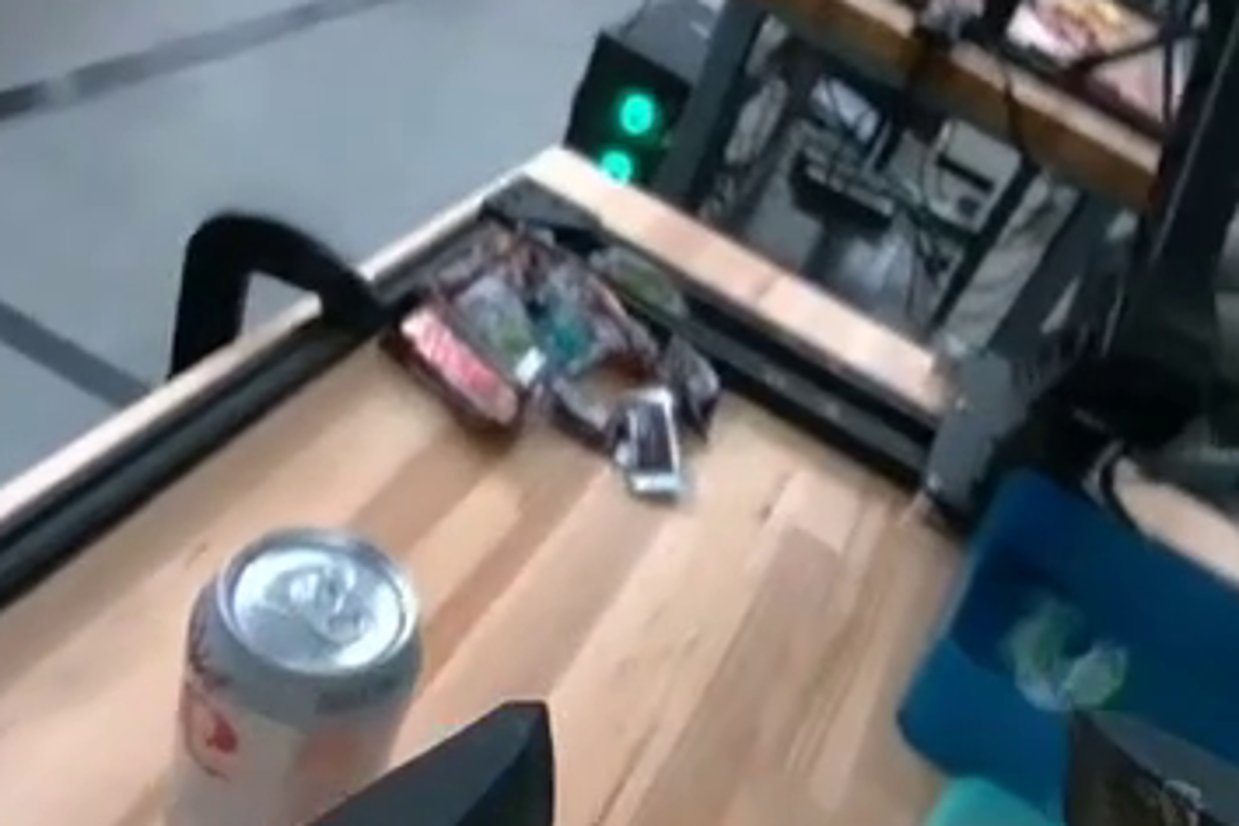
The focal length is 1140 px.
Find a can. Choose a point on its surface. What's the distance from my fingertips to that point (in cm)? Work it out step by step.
Where the fingertips would meet: pixel (823, 765), depth ≈ 11.0 cm
Can: pixel (302, 666), depth ≈ 30.3 cm
Ahead = object depth - fingertip depth = 30.3 - 11.0 = 19.3 cm
Right of the fingertips ≈ -12.1 cm
Down from the fingertips ≈ 0.8 cm
Distance = √(ahead² + right² + down²) = √(19.3² + (-12.1)² + 0.8²) = 22.8 cm
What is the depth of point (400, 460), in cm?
55.5
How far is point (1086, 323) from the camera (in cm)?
63.4
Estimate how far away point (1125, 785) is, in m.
0.09
